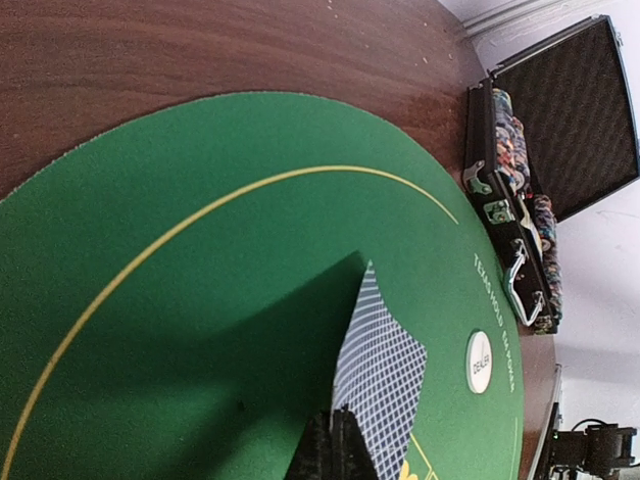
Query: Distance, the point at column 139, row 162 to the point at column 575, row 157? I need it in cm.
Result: 57.0 centimetres
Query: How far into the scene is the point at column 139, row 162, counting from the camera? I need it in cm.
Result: 8.9 centimetres
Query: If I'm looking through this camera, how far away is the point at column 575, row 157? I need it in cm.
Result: 42.3 centimetres
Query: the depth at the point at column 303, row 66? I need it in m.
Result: 0.155 metres
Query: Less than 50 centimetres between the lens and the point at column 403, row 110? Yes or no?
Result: yes
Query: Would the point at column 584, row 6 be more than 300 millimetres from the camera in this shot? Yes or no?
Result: yes
